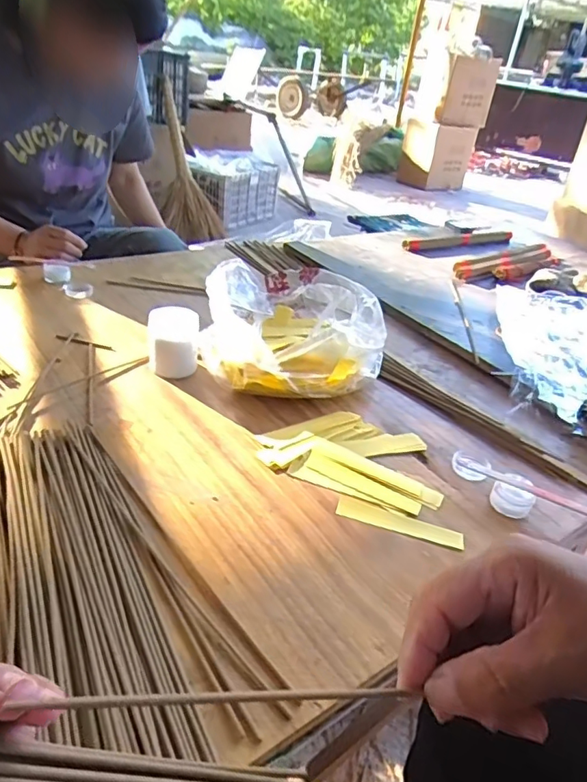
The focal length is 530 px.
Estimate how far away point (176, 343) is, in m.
0.59
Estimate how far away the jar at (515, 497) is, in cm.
49.7
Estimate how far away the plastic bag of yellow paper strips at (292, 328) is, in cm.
66.4
